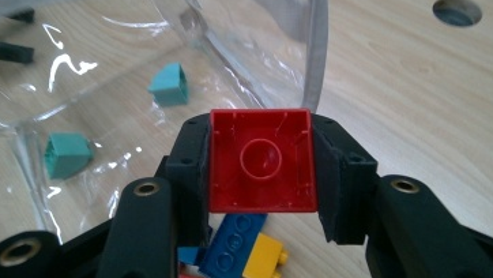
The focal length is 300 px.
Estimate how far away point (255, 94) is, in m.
0.31
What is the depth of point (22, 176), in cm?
29.6
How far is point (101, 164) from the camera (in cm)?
29.3
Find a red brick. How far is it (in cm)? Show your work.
Position in the image: (262, 160)
Edges: (262, 109), (262, 211)
Size in the image = 211 − 109 = 102 px
Actual size ≈ 3.2 cm
Distance from the camera = focal length × actual size / size in the image = 300 × 3.2 / 102 = 9.4 cm
